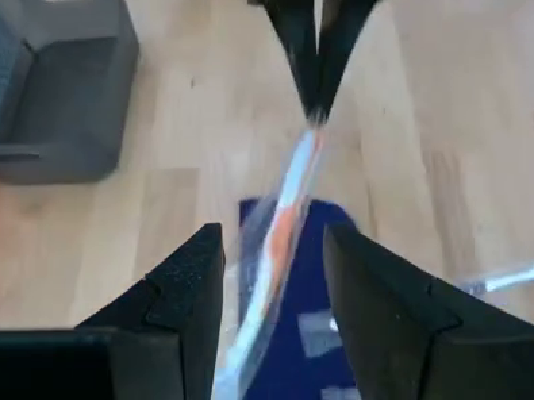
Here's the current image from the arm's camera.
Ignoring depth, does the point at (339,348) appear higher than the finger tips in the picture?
No.

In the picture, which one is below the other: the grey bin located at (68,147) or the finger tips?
The finger tips.

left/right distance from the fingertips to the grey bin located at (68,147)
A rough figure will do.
Left by 133 mm.

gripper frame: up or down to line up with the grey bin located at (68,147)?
Down.

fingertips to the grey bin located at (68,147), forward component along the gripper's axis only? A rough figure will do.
217 mm.

